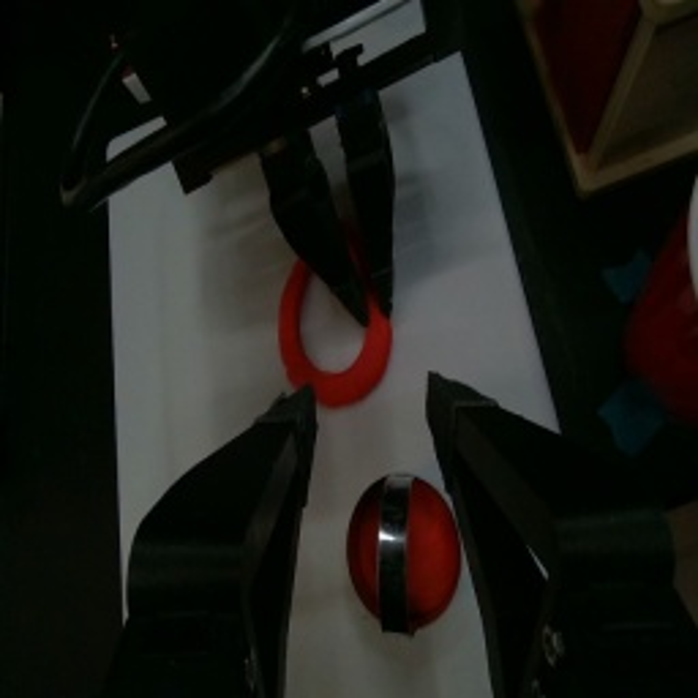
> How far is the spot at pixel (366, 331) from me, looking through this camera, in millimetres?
240 millimetres.
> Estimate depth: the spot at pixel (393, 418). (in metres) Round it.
It's roughly 0.23 metres from the lens.
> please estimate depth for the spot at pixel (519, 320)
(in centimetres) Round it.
I'd estimate 23 centimetres.
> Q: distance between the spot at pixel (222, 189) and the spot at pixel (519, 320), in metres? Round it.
Somewhere around 0.20 metres.
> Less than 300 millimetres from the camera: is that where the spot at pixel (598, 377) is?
Yes
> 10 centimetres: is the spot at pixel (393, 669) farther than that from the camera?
Yes
